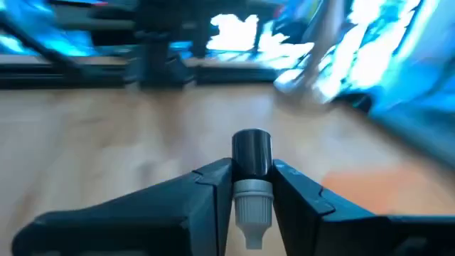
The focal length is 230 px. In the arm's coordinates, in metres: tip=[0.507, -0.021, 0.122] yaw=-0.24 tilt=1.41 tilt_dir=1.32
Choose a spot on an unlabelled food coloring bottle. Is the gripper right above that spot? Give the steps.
Unlabelled food coloring bottle: at (252, 167)
Where the gripper would land: (254, 168)
Error right in the picture ~ -0.003 m
Error up in the picture ~ -0.009 m
Picture right, in the arm's axes = (cos(yaw), sin(yaw)) = (cos(-0.24), sin(-0.24)) = (0.971, -0.238)
Picture up, in the arm's axes = (-sin(yaw), cos(yaw)) = (0.238, 0.971)
Move = error right * picture right + error up * picture up = -0.003 * (0.971, -0.238) + (-0.009) * (0.238, 0.971) = (-0.005, -0.008) m
New position = tip + move = (0.507, -0.021) + (-0.005, -0.008) = (0.502, -0.029) m
Distance to move = sqrt((-0.005)**2 + (-0.008)**2) = 0.009 m
Lined up (within 0.02 m)? 0.009 < 0.02, so yes
